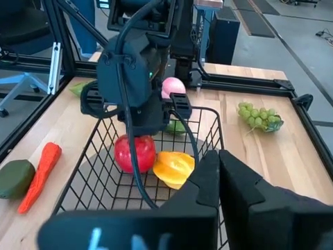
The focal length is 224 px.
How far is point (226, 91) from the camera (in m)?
0.756
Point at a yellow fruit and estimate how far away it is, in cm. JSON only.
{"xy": [173, 168], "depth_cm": 42.2}
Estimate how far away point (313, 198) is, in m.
0.466
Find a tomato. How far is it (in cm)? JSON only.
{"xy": [145, 151], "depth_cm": 39.2}
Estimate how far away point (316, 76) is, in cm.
293.4
